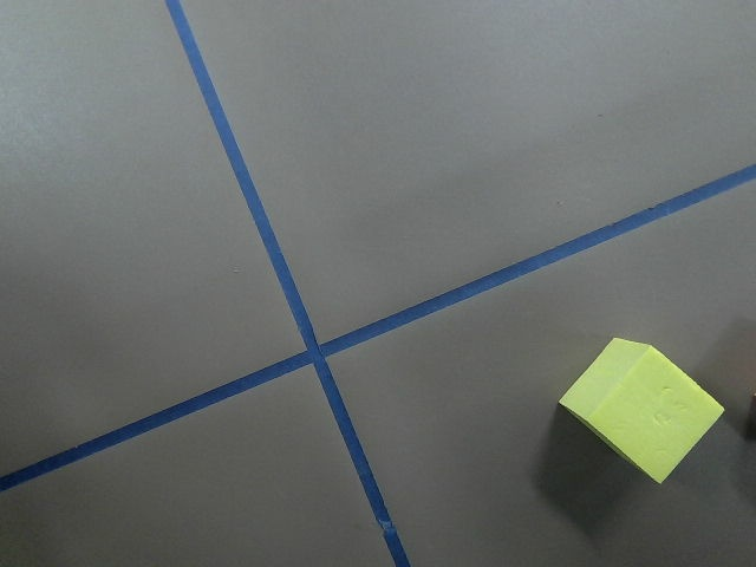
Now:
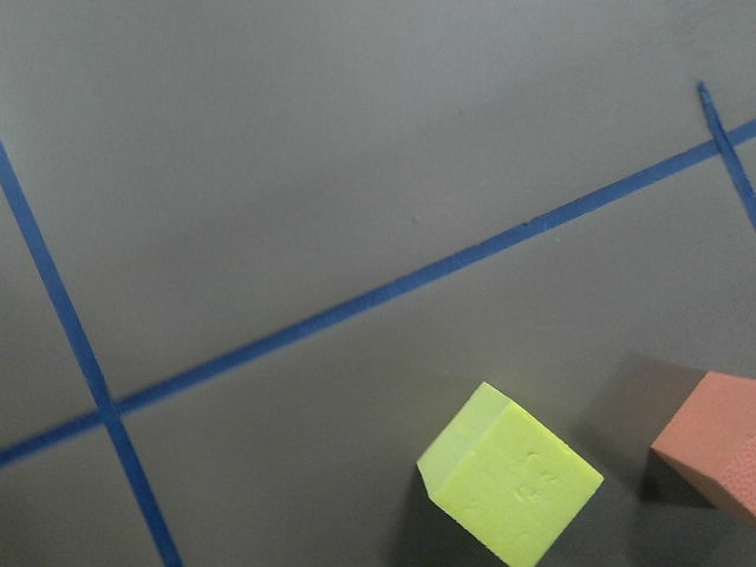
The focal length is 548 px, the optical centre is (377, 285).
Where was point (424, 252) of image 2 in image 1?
[566, 231]
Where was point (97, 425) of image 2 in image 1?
[307, 364]
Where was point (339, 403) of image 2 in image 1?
[496, 351]
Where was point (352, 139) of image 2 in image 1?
[508, 139]
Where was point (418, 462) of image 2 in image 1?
[561, 400]
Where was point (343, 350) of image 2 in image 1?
[499, 309]
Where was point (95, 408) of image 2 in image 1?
[305, 350]
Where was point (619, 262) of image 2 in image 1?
[730, 241]
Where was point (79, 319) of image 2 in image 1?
[293, 280]
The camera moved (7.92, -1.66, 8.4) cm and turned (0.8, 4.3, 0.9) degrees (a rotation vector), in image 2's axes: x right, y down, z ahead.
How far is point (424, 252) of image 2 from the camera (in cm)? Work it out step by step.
In image 1: (566, 231)
Lens distortion: small
Corrected for the turn = (566, 231) rotated by (-0.8, -4.3, -0.9) degrees = (520, 237)
Shift in x = 520 - 424 = 96 px
Pixels from centre = 520 - 377 = 143 px
Depth = (focal length × move right - pixels from centre × move ahead) / shift = (548 × 7.92 - 143 × 8.4) / 96 = (4340.16 - 1201.2) / 96 = 3138.96 / 96 = 32.7 cm
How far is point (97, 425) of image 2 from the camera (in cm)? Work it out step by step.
In image 1: (307, 364)
Lens distortion: small
Corrected for the turn = (307, 364) rotated by (-0.8, -4.3, -0.9) degrees = (266, 374)
Shift in x = 266 - 97 = 169 px
Pixels from centre = 266 - 377 = -111 px
Depth = (focal length × move right - pixels from centre × move ahead) / shift = (548 × 7.92 - (-111) × 8.4) / 169 = (4340.16 - (-932.4)) / 169 = 5272.56 / 169 = 31.2 cm
